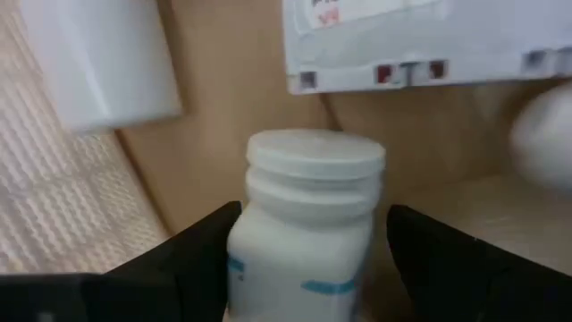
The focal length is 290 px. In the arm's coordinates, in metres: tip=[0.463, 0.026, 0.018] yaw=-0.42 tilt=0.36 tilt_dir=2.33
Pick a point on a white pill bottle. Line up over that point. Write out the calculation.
White pill bottle: pixel (308, 206)
Going straight down, the gripper lands at: (315, 214)
Error right in the image ≈ 0.008 m (measured in the arm's xy plane; from this camera angle, the point appears left of the landing spot)
Error up in the image ≈ 0.017 m
Image right, in the arm's axes = (cos(yaw), sin(yaw)) = (cos(-0.42), sin(-0.42)) = (0.913, -0.408)
Image up, in the arm's axes = (-sin(yaw), cos(yaw)) = (0.408, 0.913)
Move = error right × image right + error up × image up = 0.008 × (0.913, -0.408) + 0.017 × (0.408, 0.913) = (0.014, 0.012) m
Target = tip + move = (0.463, 0.026) + (0.014, 0.012) = (0.477, 0.038) m
Length of the move = √(0.014² + 0.012²) = 0.018 m
Lined up before the move (within 0.02 m)? 0.018 < 0.02, so yes
